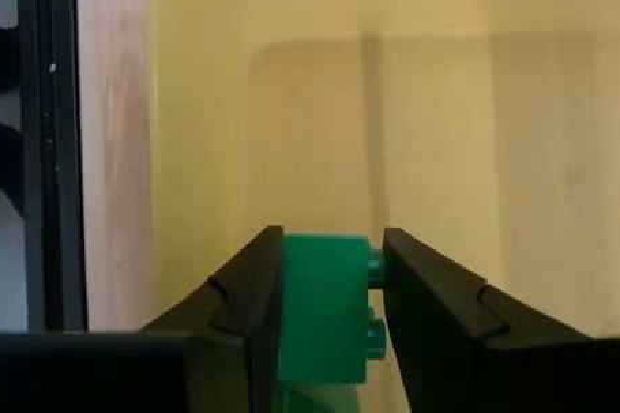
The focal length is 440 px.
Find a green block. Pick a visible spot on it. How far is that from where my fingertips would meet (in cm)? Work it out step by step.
Where the fingertips would meet: pixel (335, 244), depth ≈ 10.9 cm
Green block: pixel (323, 342), depth ≈ 9.5 cm
Forward = object depth - fingertip depth = 9.5 - 10.9 = -1.4 cm
Right of the fingertips ≈ -0.4 cm
Down from the fingertips ≈ 1.9 cm
Distance = √(forward² + right² + down²) = √((-1.4)² + (-0.4)² + 1.9²) = 2.4 cm
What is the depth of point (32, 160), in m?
0.153
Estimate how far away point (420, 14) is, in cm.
15.1
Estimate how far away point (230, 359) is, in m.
0.051
